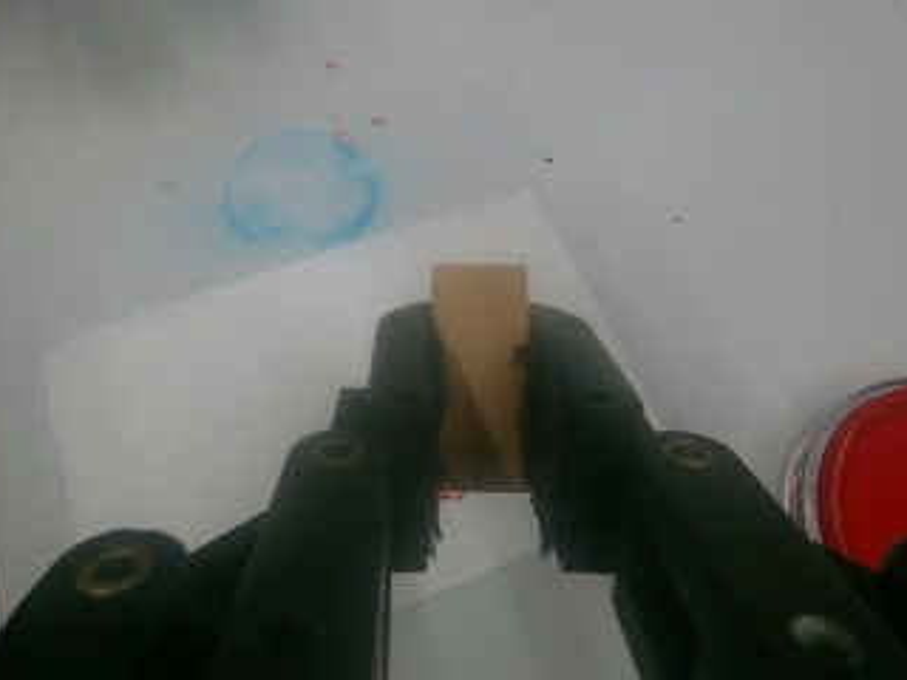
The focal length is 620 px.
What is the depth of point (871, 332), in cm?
18.0
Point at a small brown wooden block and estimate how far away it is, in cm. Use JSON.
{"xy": [480, 290], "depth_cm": 9.7}
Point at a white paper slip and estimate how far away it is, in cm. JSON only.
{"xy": [191, 389], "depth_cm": 16.7}
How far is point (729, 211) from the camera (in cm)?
19.5
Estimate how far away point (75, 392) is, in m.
0.17
